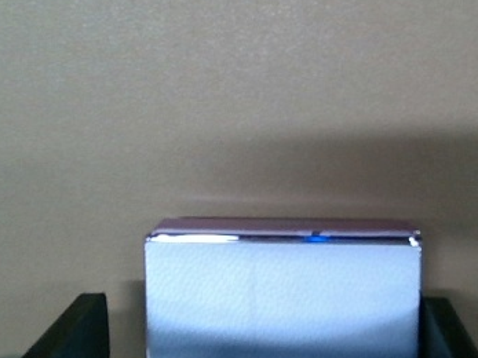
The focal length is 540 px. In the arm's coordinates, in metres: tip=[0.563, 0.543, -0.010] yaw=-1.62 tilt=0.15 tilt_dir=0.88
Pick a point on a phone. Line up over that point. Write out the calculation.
Phone: pixel (265, 325)
Spot straight below the gripper: (270, 310)
Offset right in the image ≈ 0.004 m
Offset up in the image ≈ 0.006 m (measured parallel to the ground, though from here the point appears below the landing spot)
Image right, in the arm's axes = (cos(yaw), sin(yaw)) = (cos(-1.62), sin(-1.62)) = (-0.049, -0.999)
Image up, in the arm's axes = (-sin(yaw), cos(yaw)) = (0.999, -0.049)
Move = offset right · image right + offset up · image up = 0.004 · (-0.049, -0.999) + 0.006 · (0.999, -0.049) = (0.006, -0.004) m
New position = tip + move = (0.563, 0.543) + (0.006, -0.004) = (0.569, 0.539) m
Length of the move = √(0.006² + (-0.004)²) = 0.007 m
Already lined up (within 0.02 m)? 0.007 < 0.02, so yes
